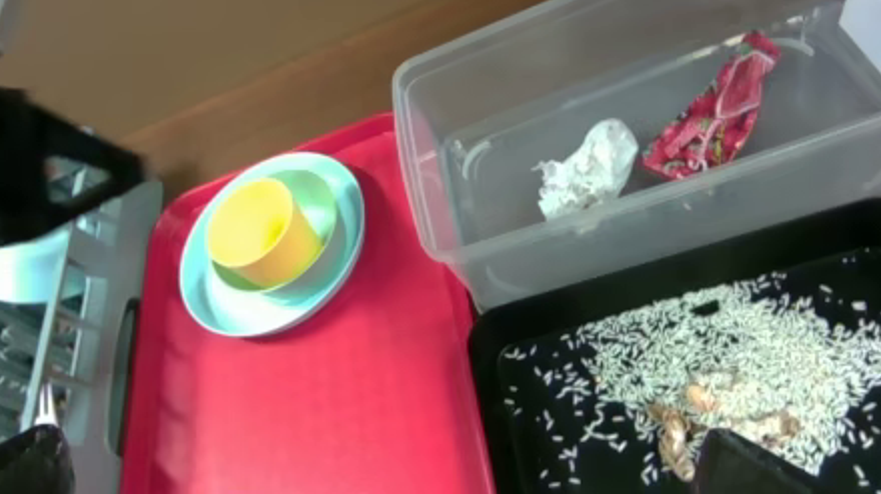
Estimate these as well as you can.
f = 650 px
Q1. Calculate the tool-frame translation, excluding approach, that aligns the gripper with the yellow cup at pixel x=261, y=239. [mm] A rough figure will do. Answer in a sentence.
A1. Go 90 mm left and 138 mm down.

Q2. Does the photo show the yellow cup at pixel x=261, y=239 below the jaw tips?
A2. No.

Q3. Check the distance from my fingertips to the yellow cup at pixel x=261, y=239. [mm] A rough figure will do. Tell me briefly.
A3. Something like 388 mm.

